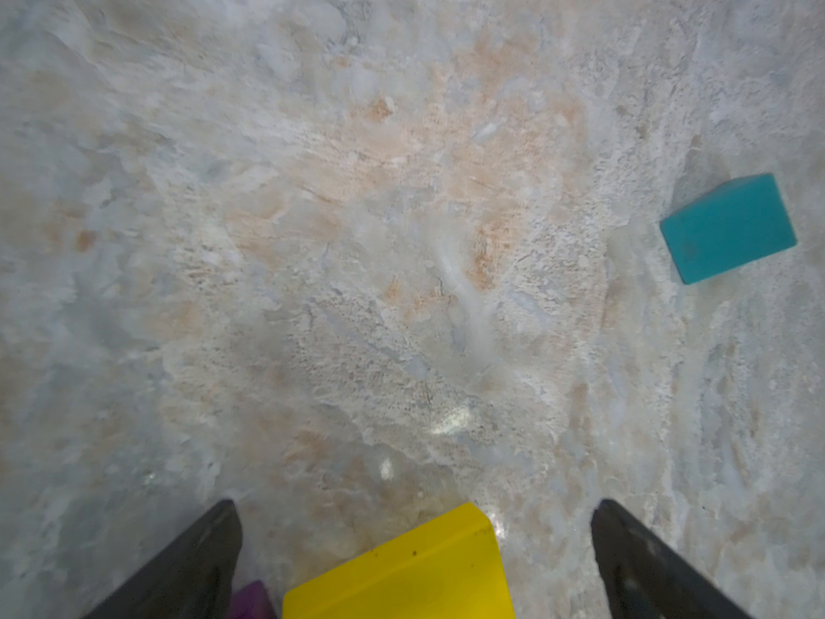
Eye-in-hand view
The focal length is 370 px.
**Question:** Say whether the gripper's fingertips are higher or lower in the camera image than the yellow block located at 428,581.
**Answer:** Higher.

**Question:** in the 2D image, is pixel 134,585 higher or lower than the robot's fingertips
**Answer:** Lower.

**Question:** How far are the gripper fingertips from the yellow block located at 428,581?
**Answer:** 2.2 cm.

